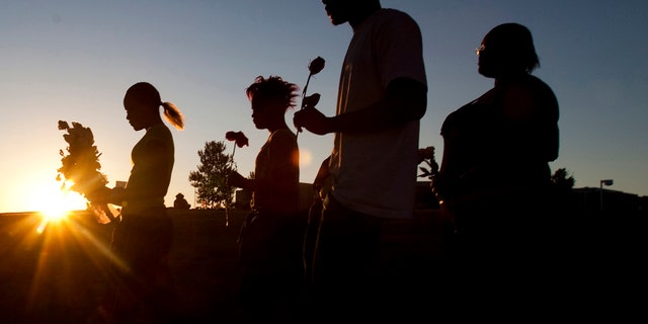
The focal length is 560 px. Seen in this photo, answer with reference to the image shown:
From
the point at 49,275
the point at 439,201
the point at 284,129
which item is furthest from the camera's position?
the point at 49,275

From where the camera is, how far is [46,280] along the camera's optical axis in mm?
8648

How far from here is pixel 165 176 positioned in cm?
423

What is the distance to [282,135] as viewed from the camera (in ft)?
13.1

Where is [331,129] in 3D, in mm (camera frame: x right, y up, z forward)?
(29, 127, 2158)

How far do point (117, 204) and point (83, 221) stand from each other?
24.4 m

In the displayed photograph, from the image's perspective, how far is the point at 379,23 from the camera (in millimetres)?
2223

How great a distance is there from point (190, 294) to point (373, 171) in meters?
5.99

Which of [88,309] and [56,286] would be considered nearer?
[88,309]

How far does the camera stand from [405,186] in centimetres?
215

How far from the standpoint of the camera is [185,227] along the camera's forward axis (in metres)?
24.4

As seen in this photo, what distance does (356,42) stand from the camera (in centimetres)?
234

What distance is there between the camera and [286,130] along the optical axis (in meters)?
4.08

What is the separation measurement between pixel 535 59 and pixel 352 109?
140 centimetres

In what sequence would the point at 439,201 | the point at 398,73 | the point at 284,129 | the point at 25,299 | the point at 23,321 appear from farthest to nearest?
1. the point at 25,299
2. the point at 23,321
3. the point at 284,129
4. the point at 439,201
5. the point at 398,73

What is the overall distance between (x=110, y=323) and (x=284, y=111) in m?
2.01

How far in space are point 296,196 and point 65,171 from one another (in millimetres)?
2129

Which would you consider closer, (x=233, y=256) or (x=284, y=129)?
(x=284, y=129)

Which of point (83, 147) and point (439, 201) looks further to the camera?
point (83, 147)

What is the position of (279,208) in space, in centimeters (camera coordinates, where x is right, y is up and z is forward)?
(-31, -32, 392)

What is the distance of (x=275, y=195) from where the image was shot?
154 inches

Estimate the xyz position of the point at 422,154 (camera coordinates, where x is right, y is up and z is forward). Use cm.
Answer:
(58, 4, 332)

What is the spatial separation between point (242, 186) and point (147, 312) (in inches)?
54.3
